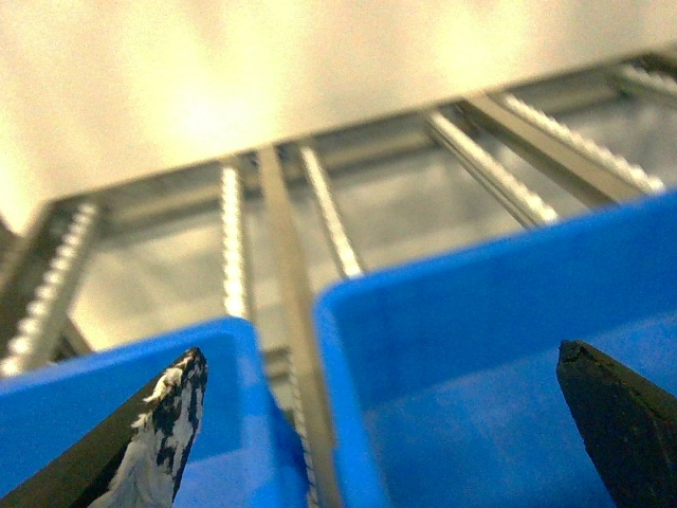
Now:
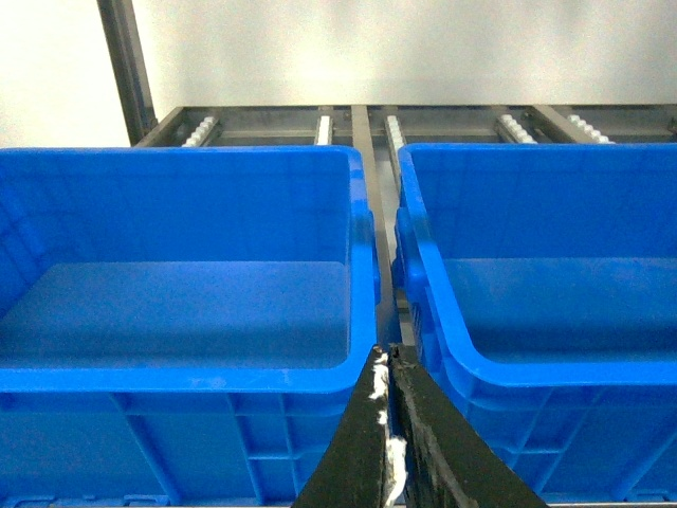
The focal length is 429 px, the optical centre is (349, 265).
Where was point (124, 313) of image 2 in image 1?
out of view
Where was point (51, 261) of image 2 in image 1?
out of view
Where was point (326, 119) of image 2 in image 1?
[230, 173]
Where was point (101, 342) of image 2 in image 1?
out of view
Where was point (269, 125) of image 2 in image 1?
[165, 194]
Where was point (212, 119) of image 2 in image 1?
[92, 206]
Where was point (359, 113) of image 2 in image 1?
[267, 158]
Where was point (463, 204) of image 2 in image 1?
[426, 334]
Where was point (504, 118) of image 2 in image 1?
[435, 119]
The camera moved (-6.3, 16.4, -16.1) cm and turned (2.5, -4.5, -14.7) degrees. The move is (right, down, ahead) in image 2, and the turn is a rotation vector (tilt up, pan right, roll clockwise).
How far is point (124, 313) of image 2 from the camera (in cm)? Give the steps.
In image 1: out of view, so can't triangulate
Depth by eye ~ 49.1 cm
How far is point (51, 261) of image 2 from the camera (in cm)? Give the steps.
In image 1: out of view, so can't triangulate
Depth by eye ~ 54.6 cm
